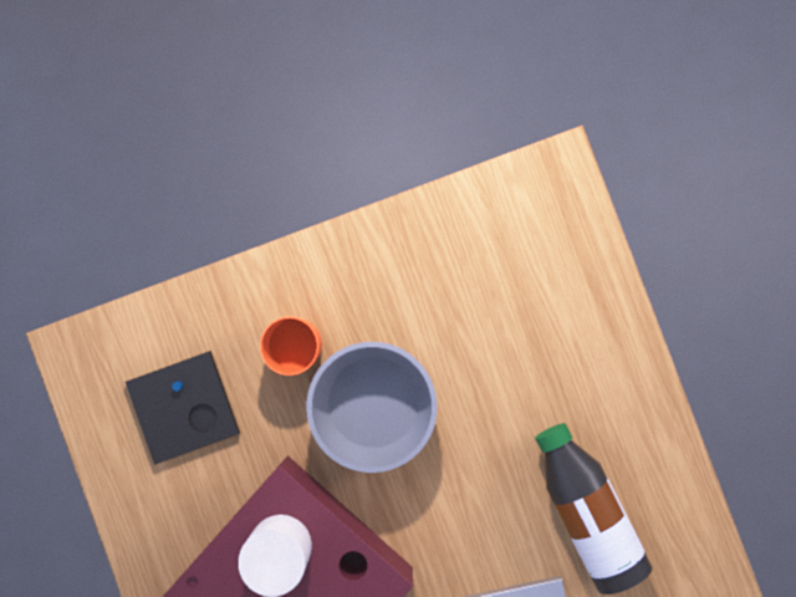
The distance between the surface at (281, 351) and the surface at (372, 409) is 3.8 in.
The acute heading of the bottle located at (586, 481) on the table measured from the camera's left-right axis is 63°.
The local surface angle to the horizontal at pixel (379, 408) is 0°.
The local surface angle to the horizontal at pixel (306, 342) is 0°.
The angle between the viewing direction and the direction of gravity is 1°.
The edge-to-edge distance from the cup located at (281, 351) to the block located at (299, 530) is 3.0 in.
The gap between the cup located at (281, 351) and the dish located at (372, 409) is 0.3 in.
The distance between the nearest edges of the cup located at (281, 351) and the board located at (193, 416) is 2.0 in.
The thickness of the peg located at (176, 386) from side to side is 0.3 in.
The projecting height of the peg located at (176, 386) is 0.3 in.
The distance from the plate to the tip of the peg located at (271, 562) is 2.0 in.
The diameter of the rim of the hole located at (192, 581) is 0.4 in.
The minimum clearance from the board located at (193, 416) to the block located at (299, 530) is 1.8 in.
